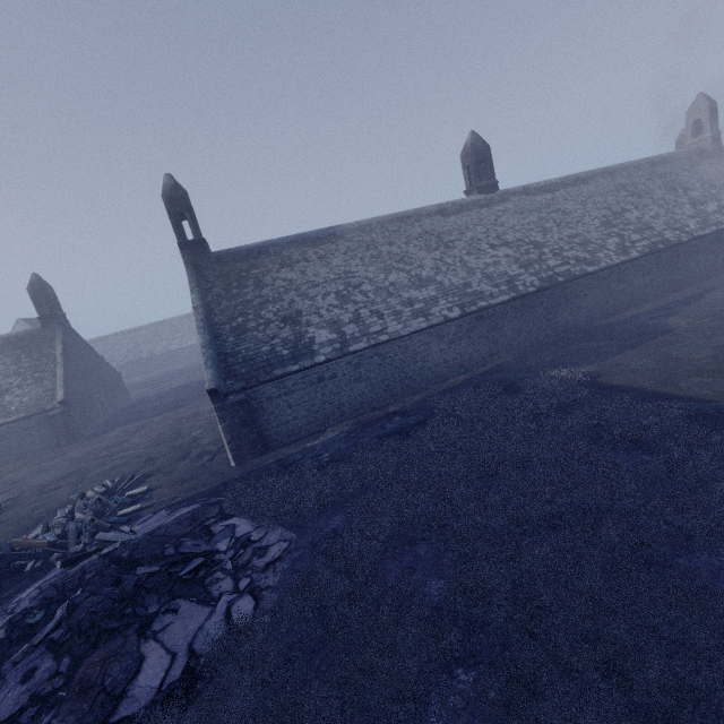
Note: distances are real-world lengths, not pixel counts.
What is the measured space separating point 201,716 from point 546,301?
20.1 m

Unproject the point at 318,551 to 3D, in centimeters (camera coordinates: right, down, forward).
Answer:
(-93, 403, 770)

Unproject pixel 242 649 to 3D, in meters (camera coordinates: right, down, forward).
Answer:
(-1.93, 4.65, 5.85)

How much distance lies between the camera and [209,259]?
60.7 feet

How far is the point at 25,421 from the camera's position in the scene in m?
25.3

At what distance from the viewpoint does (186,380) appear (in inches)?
1713

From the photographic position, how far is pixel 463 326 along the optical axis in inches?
689

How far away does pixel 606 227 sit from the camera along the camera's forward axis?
2253cm

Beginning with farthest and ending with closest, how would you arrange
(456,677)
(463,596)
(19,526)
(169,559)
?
(19,526) > (169,559) > (463,596) > (456,677)

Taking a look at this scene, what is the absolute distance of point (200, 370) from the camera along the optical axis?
4978 centimetres

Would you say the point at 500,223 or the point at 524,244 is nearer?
the point at 524,244

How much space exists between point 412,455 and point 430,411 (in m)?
3.98

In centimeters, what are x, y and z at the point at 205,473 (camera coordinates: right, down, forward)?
(-624, 443, 1441)

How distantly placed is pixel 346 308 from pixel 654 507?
13.2 meters

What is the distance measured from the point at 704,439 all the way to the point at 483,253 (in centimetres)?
1481

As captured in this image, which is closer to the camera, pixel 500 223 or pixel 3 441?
pixel 500 223

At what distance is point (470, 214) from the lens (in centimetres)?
2317

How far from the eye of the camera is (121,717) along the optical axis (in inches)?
219

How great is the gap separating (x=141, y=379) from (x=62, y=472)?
44.7 metres

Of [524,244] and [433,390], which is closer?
[433,390]

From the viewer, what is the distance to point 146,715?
555cm

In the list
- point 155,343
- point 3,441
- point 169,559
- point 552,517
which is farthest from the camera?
point 155,343

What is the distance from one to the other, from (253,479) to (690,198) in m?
33.2
